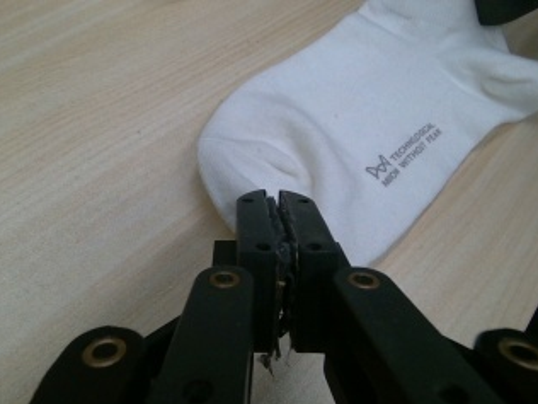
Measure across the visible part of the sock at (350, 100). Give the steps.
Real span ≈ 8.1 cm
Endpoints: (304, 49), (435, 193)
Apparent span = √((435 − 304)² + (193 − 49)²) = 195 px
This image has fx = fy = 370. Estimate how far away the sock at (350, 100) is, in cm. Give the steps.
Distance = focal length × real span ÷ apparent span = 370 × 8.1 ÷ 195 = 15.4 cm
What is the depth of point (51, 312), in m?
0.100
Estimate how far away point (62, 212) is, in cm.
11.2
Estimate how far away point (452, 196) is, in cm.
14.5
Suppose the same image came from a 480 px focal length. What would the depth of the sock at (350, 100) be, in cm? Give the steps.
Distance = focal length × real span ÷ apparent span = 480 × 8.1 ÷ 195 = 19.9 cm
